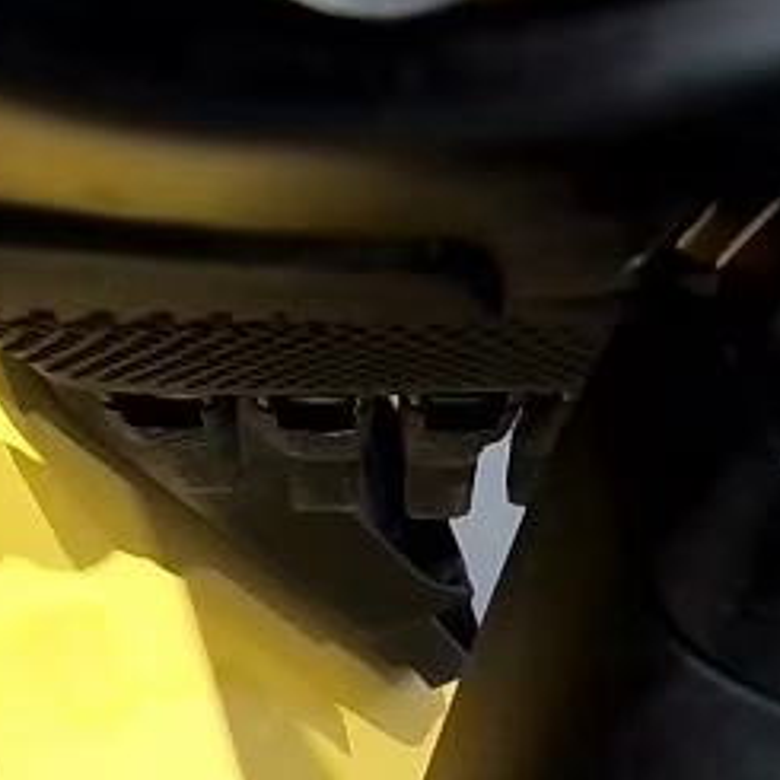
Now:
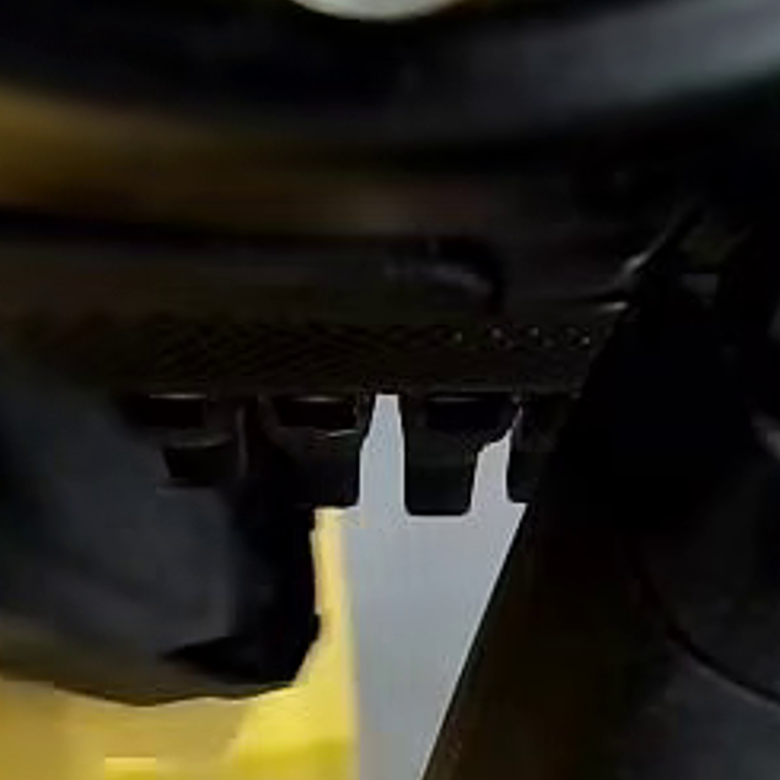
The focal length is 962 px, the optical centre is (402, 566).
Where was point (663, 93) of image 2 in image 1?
on the gripper
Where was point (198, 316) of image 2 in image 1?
on the gripper
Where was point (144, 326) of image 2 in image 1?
on the gripper
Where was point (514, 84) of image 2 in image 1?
on the gripper
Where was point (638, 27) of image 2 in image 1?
on the gripper
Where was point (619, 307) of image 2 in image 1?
on the gripper
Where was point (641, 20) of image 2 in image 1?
on the gripper
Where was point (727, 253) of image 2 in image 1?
on the gripper
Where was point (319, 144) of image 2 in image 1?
on the gripper
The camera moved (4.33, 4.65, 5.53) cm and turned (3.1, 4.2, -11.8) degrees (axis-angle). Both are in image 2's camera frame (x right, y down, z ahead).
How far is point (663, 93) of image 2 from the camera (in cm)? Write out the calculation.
Same point in image 1: it moves with the camera, so can't triangulate
Estimated depth ≈ 4.9 cm
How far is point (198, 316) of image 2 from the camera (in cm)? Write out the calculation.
Same point in image 1: it moves with the camera, so can't triangulate
Estimated depth ≈ 7.1 cm
